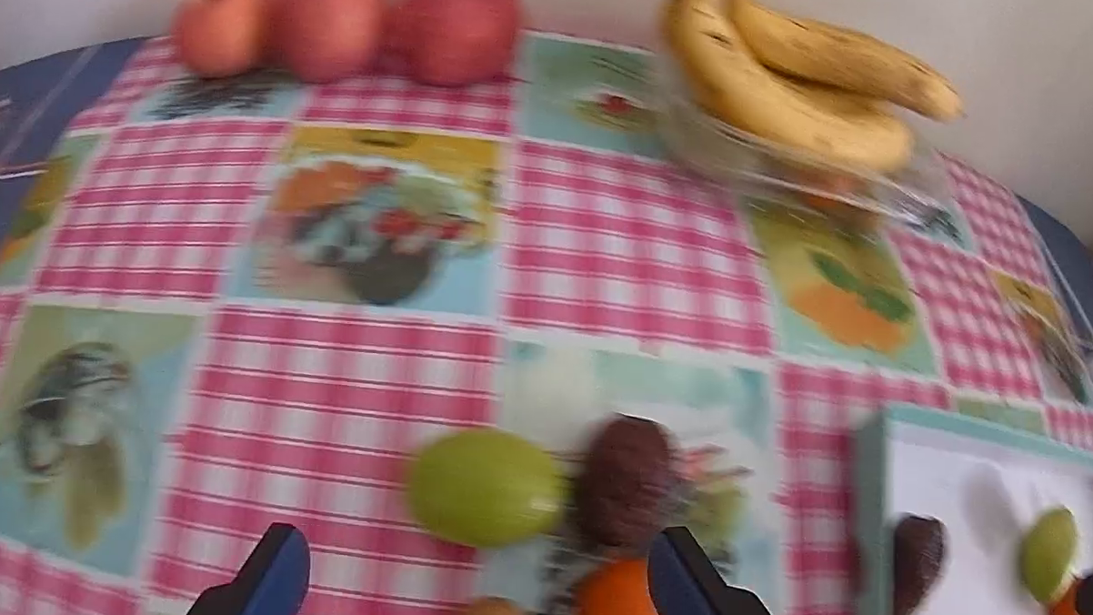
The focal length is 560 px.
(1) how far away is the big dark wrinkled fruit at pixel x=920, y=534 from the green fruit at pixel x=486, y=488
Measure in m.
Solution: approximately 0.174 m
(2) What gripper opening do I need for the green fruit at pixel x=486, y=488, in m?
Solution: approximately 0.049 m
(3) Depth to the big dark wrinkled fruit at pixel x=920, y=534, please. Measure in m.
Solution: approximately 0.161 m
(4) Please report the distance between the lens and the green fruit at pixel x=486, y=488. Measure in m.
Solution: approximately 0.166 m
